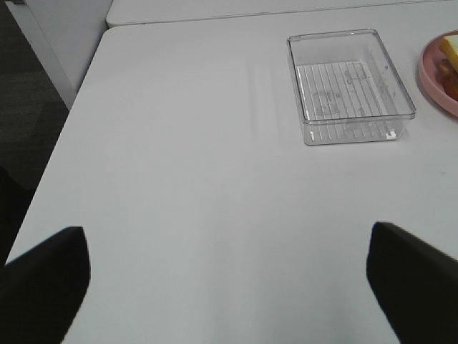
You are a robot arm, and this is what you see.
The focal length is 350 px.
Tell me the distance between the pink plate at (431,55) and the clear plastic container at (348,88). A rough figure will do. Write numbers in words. Fourteen centimetres.
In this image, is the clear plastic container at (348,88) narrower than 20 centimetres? Yes.
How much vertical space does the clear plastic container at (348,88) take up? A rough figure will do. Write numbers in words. Five centimetres.
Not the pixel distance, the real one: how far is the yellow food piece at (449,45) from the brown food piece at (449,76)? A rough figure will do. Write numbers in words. Four centimetres.
